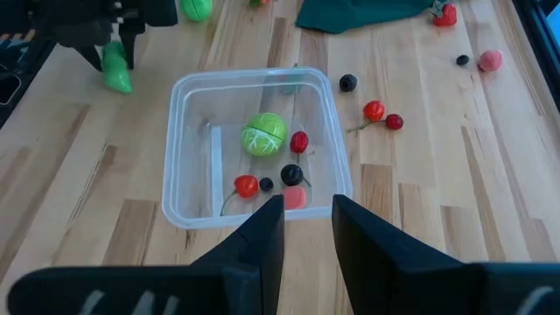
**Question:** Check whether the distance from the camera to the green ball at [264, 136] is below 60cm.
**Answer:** yep

